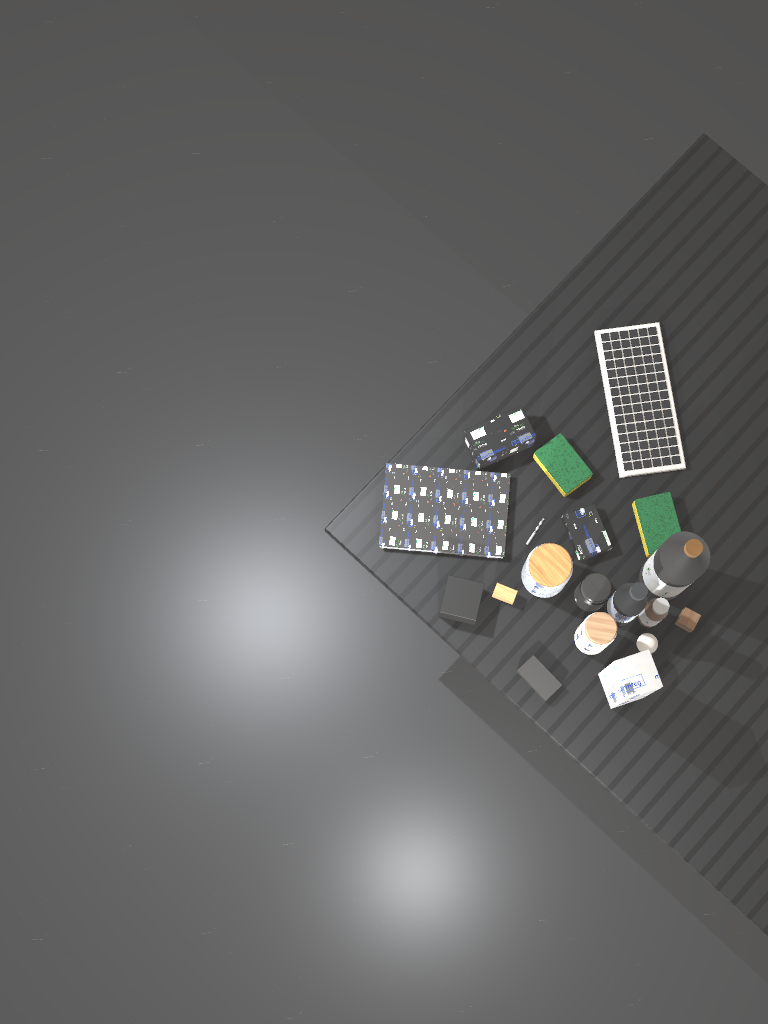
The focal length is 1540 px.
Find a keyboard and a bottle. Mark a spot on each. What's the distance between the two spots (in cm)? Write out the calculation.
Keyboard: pixel (639, 400), depth: about 302.0 cm
Bottle: pixel (675, 565), depth: about 270.8 cm
Offset across the image: about 31.3 cm
Depth offset = 302.0 - 270.8 = 31.2 cm
Distance = sqrt(offset across the image^2 + depth offset^2) = sqrt(31.3^2 + 31.2^2) = 44.2 cm
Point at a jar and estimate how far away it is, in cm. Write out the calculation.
Location: (593, 592)
Edges: (579, 605), (606, 578)
Apparent size = sqrt((606 - 579)^2 + (605 - 578)^2) = 38 px
Actual size: about 7.3 cm
Distance from the camera = focal length * actual size / apparent size = 1540 * 7.3 / 38 = 295.8 cm
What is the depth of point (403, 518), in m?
2.961
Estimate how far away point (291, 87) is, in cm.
415.9
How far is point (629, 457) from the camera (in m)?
2.995
